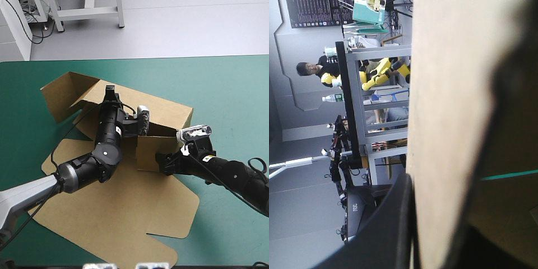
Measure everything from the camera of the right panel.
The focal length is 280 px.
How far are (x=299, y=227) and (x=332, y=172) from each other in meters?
1.697

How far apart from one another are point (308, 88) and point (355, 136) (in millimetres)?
3539

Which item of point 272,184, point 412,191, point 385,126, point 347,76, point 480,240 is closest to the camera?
point 480,240

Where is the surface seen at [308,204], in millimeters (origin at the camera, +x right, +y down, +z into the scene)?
(-1215, 892, 3680)

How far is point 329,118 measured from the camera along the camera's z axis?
538.1 centimetres

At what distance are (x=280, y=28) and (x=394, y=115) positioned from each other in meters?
2.581

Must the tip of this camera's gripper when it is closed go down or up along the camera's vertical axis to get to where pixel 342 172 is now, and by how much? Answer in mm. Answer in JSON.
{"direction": "down", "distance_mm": 257}

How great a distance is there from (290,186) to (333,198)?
29.70 inches

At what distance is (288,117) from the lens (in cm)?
525.5

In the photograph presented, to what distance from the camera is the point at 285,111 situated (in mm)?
5192

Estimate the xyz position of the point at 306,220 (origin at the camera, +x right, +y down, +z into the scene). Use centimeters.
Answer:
(-115.2, 102.7, 342.5)

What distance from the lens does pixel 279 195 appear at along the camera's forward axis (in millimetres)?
3874

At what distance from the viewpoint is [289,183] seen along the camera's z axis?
409.6cm

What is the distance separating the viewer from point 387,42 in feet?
16.096

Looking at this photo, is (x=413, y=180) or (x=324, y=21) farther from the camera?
(x=324, y=21)

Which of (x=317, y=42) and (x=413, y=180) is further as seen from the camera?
(x=317, y=42)

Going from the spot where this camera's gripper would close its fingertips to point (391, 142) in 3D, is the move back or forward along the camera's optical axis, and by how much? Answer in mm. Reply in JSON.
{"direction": "forward", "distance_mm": 2086}

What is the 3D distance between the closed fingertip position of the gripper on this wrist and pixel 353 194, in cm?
187.4

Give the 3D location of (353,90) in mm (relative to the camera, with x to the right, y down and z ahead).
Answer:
(-322, -288, 1785)

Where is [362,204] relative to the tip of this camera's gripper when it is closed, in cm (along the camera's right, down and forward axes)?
(-26.6, 42.1, 168.2)

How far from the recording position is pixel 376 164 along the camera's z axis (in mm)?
2200

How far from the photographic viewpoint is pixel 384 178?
7.624 ft

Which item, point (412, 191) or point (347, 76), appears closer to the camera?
point (412, 191)

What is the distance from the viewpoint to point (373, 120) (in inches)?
158.65

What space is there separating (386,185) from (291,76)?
3749mm

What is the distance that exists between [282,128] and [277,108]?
391mm

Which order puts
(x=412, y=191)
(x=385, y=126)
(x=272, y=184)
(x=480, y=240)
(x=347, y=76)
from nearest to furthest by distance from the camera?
(x=480, y=240)
(x=412, y=191)
(x=347, y=76)
(x=385, y=126)
(x=272, y=184)
